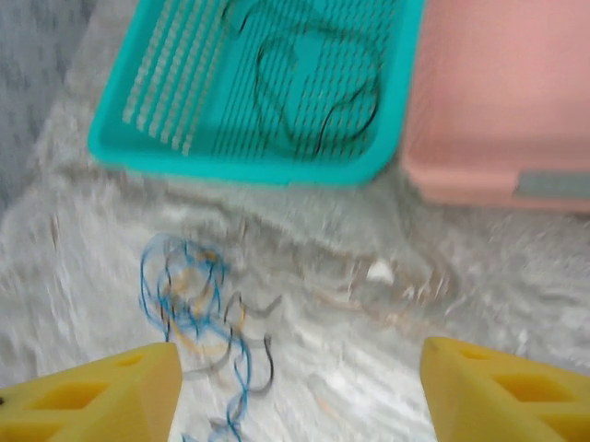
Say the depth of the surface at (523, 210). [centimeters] Approx. 26.2 cm.
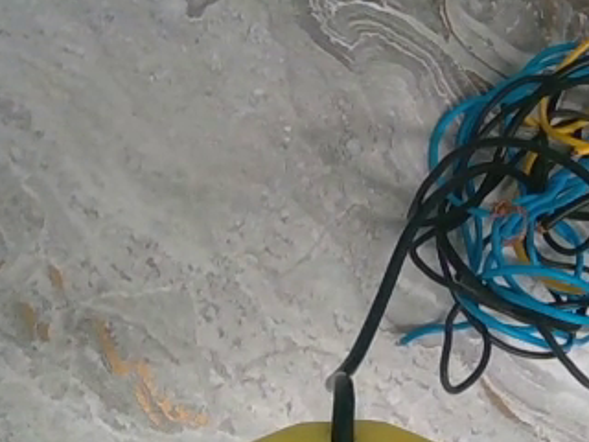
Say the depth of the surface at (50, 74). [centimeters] Approx. 14.5 cm.
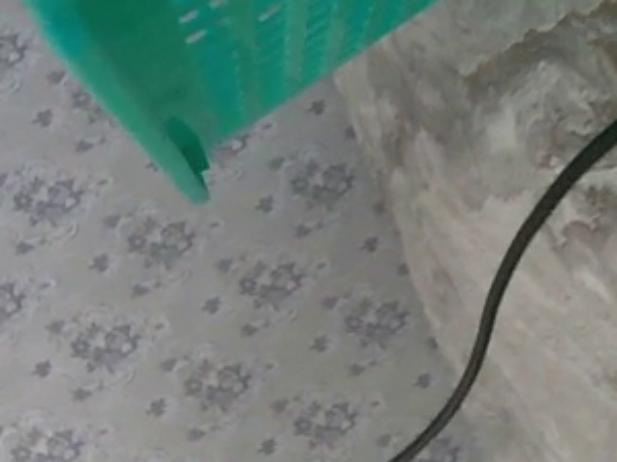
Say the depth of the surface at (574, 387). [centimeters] Approx. 29.8 cm.
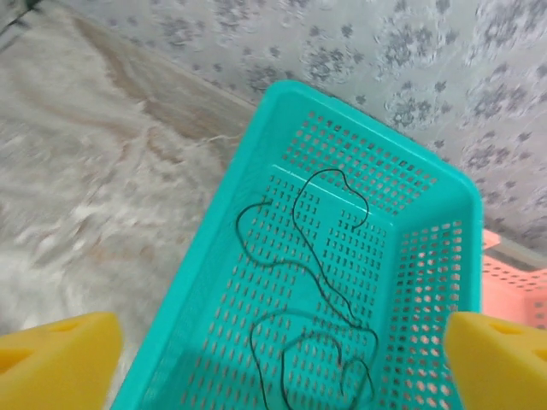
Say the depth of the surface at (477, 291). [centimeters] Approx. 31.5 cm.
